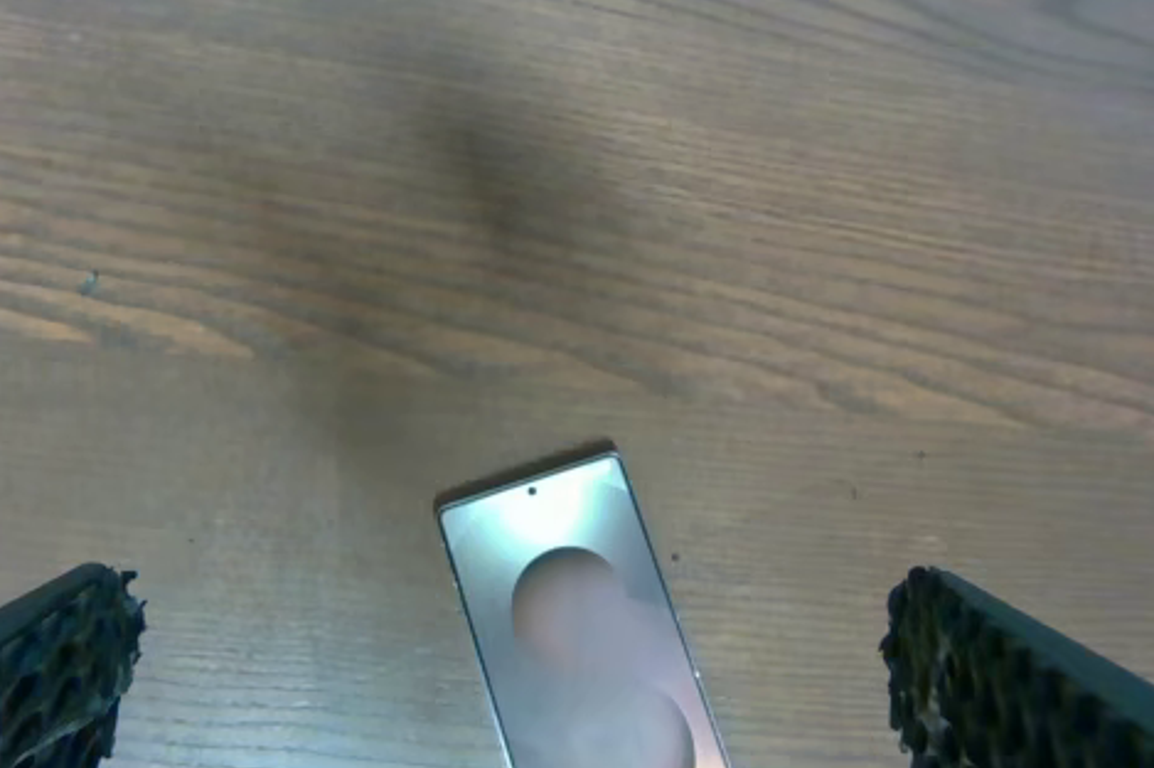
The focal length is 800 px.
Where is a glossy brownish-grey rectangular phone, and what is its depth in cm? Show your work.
Pixel: (589, 668)
Edge pixels: (483, 668), (670, 608)
Apparent size = sqrt((670 - 483)^2 + (668 - 608)^2) = 196 px
Physical size: about 7.3 cm
Distance = focal length * physical size / apparent size = 800 * 7.3 / 196 = 29.8 cm
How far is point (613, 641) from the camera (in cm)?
29.5
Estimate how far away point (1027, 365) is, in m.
0.373
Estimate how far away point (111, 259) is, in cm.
31.6
